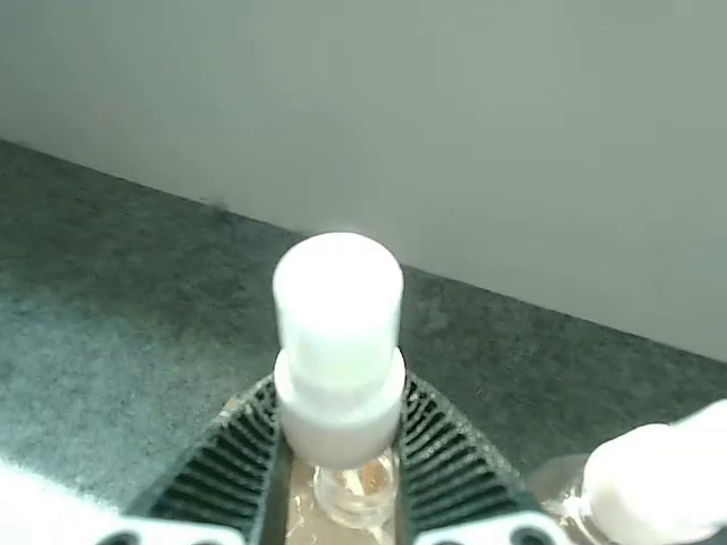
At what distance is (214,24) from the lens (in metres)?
0.259

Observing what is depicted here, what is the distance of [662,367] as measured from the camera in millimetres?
279

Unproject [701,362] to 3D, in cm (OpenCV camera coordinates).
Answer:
(18.0, 5.0, 28.4)

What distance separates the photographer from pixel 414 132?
0.849 feet

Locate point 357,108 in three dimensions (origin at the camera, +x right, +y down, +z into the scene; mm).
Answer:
(-10, -84, 262)

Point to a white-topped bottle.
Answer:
[339, 308]

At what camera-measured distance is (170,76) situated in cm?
28.9

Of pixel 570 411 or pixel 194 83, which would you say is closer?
pixel 570 411

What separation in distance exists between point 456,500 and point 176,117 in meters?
0.290

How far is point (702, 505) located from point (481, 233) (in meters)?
0.204

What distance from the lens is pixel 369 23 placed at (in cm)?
23.1

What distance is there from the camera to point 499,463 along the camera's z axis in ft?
0.298

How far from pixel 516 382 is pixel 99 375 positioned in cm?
20.3

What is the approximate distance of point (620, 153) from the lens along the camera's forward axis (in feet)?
0.757

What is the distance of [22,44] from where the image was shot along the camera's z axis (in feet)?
1.031

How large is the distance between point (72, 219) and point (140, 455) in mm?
175

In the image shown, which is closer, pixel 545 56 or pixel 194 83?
pixel 545 56
